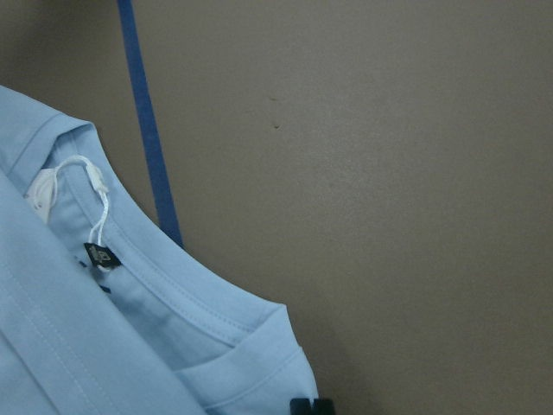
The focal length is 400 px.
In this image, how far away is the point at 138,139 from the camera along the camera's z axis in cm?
24.3

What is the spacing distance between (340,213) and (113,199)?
0.126 metres

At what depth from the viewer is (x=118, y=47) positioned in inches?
10.97

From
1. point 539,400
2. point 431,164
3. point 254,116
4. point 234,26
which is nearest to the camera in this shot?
point 539,400

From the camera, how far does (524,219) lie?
206 millimetres

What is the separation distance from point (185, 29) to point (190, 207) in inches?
5.54

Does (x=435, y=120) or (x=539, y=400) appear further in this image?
(x=435, y=120)

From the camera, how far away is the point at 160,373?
174 millimetres

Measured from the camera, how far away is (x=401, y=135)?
0.233 metres

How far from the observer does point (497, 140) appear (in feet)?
0.746

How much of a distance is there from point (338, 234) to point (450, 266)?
0.057 m

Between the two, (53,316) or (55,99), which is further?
(55,99)

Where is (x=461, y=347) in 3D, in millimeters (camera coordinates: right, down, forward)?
(83, 64, 181)

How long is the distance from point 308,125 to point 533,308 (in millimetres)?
149

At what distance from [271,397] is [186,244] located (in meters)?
0.087

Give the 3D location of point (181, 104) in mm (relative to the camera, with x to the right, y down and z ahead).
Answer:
(-61, -64, 253)

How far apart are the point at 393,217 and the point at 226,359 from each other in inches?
4.30

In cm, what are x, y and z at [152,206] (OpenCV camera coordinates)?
(-6.9, 0.0, 22.2)

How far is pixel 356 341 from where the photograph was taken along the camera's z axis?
0.184 metres

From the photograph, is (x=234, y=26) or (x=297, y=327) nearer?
(x=297, y=327)

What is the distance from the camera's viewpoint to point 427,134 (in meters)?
0.232

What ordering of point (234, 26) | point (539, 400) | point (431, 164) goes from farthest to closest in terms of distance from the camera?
1. point (234, 26)
2. point (431, 164)
3. point (539, 400)

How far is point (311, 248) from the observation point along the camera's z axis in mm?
206
